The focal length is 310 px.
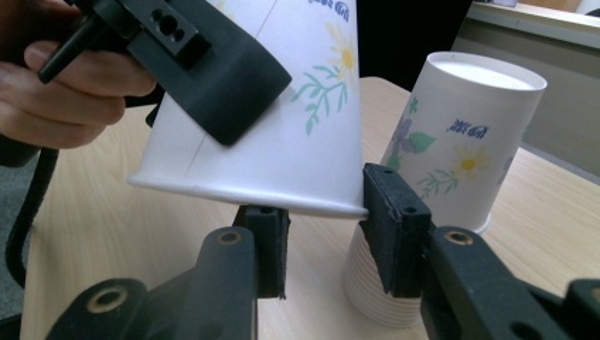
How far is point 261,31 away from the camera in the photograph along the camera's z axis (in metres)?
0.077

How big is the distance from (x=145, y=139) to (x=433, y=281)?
39.3cm

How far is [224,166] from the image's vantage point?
7.1cm

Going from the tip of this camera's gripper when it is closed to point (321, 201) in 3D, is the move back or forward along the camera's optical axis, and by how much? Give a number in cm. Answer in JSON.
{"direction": "back", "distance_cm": 3.5}

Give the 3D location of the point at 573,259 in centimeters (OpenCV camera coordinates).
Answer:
(25.9, 8.5, 28.8)

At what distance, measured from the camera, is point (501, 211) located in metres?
0.336

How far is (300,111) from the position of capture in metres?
0.077

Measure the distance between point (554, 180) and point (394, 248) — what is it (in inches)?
17.59

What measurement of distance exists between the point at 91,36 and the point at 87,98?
5.2 centimetres

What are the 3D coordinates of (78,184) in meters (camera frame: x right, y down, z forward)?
(-0.222, 0.015, 0.307)

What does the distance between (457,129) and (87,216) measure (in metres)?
0.302

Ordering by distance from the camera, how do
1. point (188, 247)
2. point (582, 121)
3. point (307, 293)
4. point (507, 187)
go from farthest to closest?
point (582, 121)
point (507, 187)
point (188, 247)
point (307, 293)

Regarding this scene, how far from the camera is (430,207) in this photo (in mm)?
157

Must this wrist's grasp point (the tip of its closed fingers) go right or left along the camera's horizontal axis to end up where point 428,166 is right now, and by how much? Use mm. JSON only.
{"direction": "right", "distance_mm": 54}

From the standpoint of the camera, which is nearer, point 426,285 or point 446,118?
point 426,285

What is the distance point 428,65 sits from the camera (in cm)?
14.6

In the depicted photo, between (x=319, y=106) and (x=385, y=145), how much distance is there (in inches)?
14.52

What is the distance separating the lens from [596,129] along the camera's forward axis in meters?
1.245

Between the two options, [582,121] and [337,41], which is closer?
[337,41]

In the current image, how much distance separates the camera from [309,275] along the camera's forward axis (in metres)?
0.247

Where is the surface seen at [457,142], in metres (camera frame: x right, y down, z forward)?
(0.072, -0.012, 0.139)

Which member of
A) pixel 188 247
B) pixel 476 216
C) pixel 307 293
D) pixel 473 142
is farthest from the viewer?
pixel 188 247

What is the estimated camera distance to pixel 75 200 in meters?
0.290

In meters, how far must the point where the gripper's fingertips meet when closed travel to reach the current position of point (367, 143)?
0.329

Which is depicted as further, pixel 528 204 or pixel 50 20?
pixel 528 204

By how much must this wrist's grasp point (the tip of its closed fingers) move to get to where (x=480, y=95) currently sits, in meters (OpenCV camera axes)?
(0.067, -0.038, 0.016)

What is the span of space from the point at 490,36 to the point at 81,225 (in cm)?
180.0
